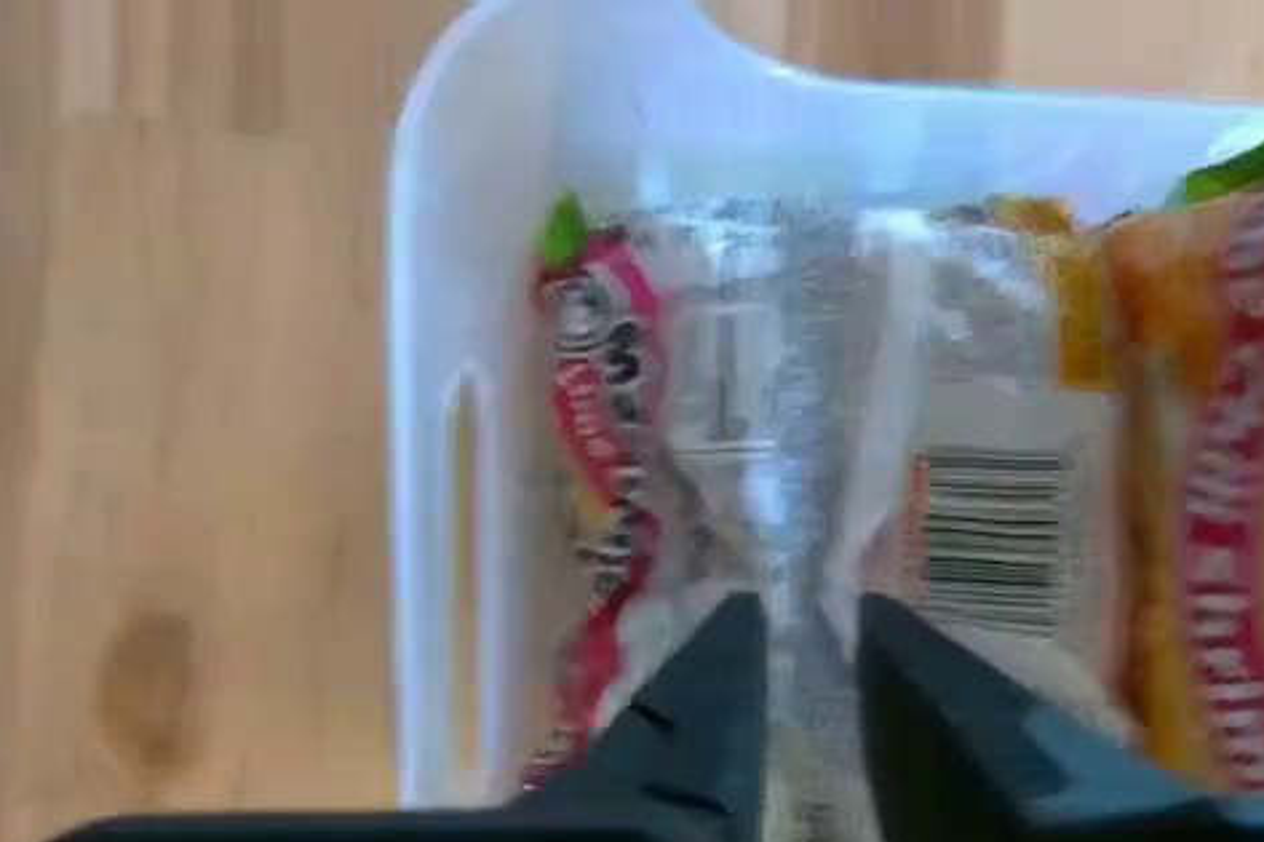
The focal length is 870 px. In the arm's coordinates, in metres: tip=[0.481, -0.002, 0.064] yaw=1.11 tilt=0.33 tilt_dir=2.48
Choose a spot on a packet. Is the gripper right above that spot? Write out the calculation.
Packet: at (744, 455)
Where the gripper would land: (792, 595)
Gap right in the picture ≈ -0.008 m
Gap up in the picture ≈ 0.022 m
Picture right, in the arm's axes = (cos(yaw), sin(yaw)) = (cos(1.11), sin(1.11)) = (0.445, 0.896)
Picture up, in the arm's axes = (-sin(yaw), cos(yaw)) = (-0.896, 0.445)
Move = gap right × picture right + gap up × picture up = -0.008 × (0.445, 0.896) + 0.022 × (-0.896, 0.445) = (-0.023, 0.003) m
Target = tip + move = (0.481, -0.002) + (-0.023, 0.003) = (0.458, 0.001) m
Length of the move = √((-0.023)² + 0.003²) = 0.023 m
Lined up (within 0.02 m)? 0.023 ≥ 0.02, so no
